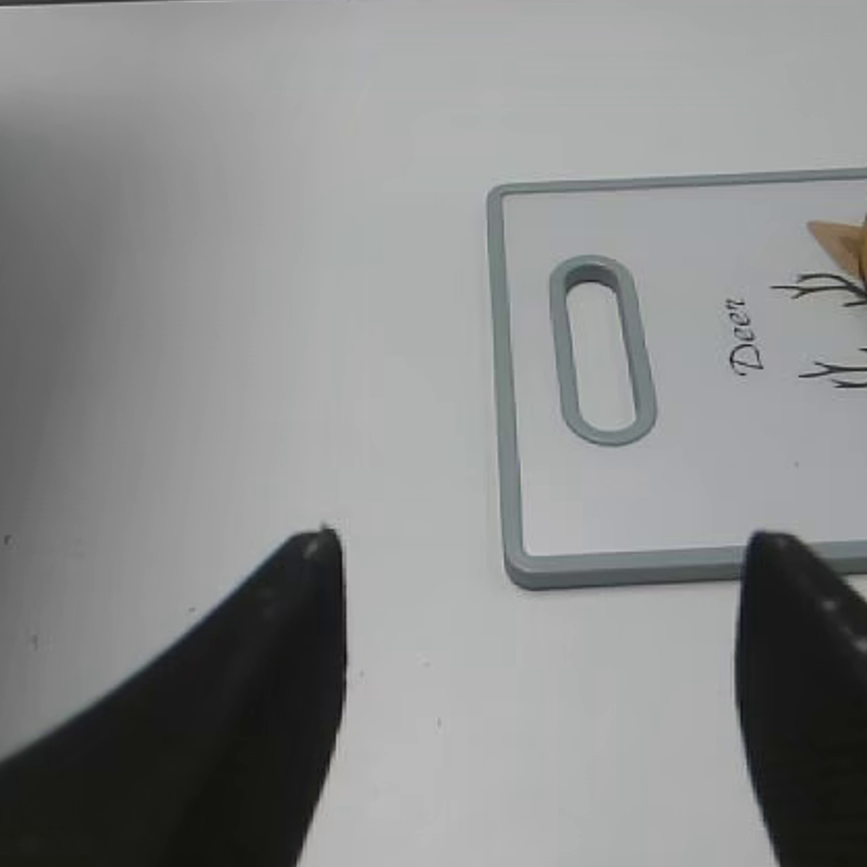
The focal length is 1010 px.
[request] How much further along its pointing direction must the tool tip go to reach the level of the board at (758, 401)?
[reply] 29.8 centimeters
[request] In this wrist-cam shot, is the board on the left or the right side of the fingers?
[reply] Right
